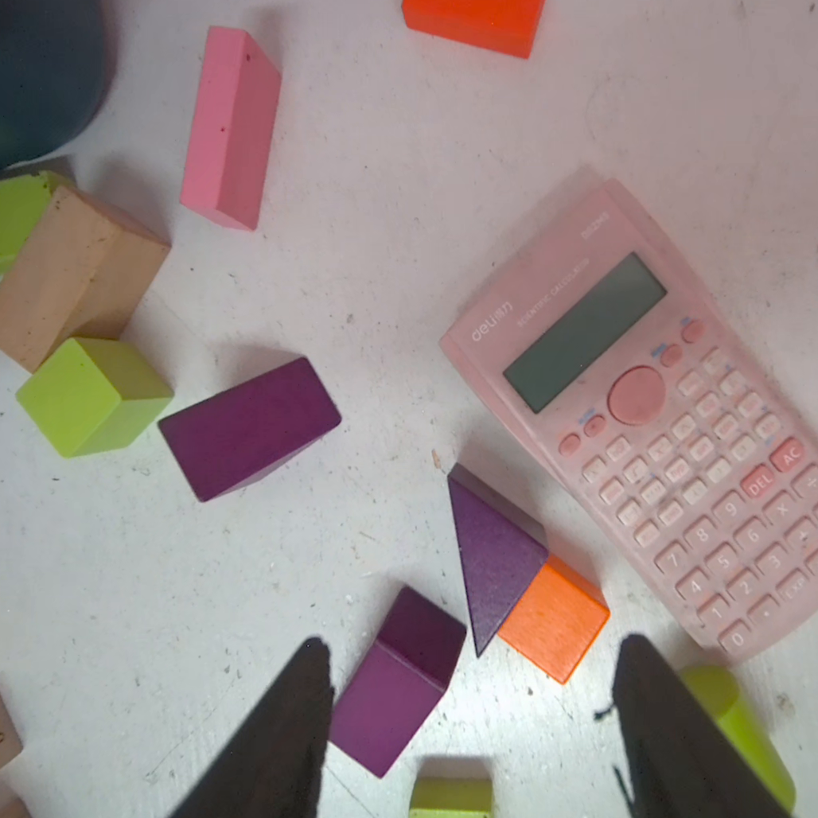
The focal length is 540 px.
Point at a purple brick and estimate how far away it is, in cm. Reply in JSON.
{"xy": [261, 421], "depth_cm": 19.4}
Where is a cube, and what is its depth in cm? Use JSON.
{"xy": [86, 266], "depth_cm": 19.1}
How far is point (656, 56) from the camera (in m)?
0.207
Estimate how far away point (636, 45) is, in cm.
20.8
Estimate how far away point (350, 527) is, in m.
0.213
